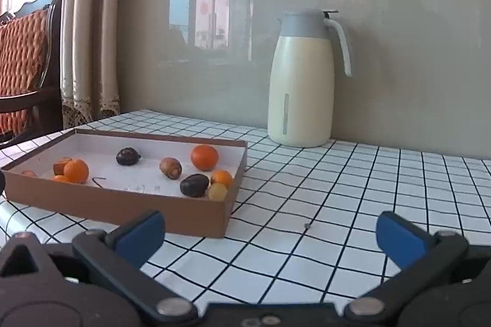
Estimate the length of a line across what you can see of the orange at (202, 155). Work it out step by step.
Actual size ≈ 4.3 cm
Opposite edges: (193, 149), (215, 165)
Size in the image = √((215 − 193)² + (165 − 149)²) = 27 px
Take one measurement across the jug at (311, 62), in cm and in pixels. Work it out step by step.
Actual size ≈ 27.0 cm
Opposite edges: (306, 146), (315, 10)
Size in the image = √((315 − 306)² + (146 − 10)²) = 136 px
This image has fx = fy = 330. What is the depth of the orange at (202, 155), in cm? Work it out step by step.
Distance from the camera = focal length × actual size / size in the image = 330 × 4.3 / 27 = 52.6 cm
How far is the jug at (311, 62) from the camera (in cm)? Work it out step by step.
Distance from the camera = focal length × actual size / size in the image = 330 × 27.0 / 136 = 65.5 cm
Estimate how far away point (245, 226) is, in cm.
36.5
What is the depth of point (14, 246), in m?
0.065
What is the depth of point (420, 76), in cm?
63.2
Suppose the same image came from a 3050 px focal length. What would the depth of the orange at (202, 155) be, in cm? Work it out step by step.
Distance from the camera = focal length × actual size / size in the image = 3050 × 4.3 / 27 = 485.7 cm
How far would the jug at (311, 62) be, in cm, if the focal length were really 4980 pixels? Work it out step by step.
Distance from the camera = focal length × actual size / size in the image = 4980 × 27.0 / 136 = 988.7 cm
